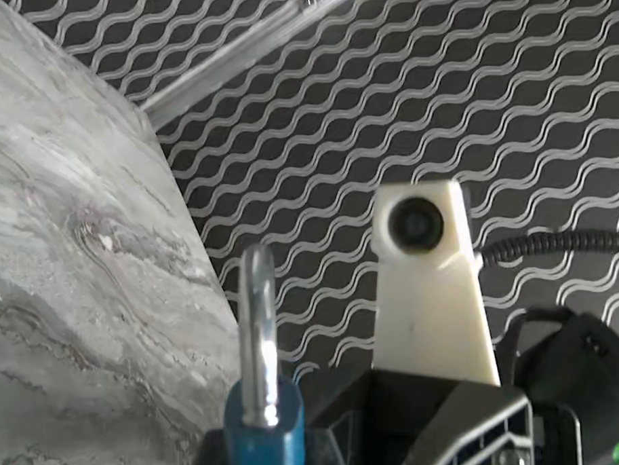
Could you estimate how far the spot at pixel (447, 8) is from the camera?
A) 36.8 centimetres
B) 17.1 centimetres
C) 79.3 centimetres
C)
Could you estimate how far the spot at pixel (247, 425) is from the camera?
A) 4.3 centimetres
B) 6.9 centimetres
B)
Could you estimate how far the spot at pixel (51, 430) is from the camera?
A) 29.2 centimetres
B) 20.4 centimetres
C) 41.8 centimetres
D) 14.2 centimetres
A)
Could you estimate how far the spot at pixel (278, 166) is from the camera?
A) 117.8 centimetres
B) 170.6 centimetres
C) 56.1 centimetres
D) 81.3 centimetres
D)
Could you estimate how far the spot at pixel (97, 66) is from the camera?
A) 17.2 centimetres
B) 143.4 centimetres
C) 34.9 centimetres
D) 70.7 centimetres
D)
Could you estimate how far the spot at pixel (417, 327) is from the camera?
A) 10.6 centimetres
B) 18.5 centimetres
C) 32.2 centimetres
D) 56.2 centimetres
B)
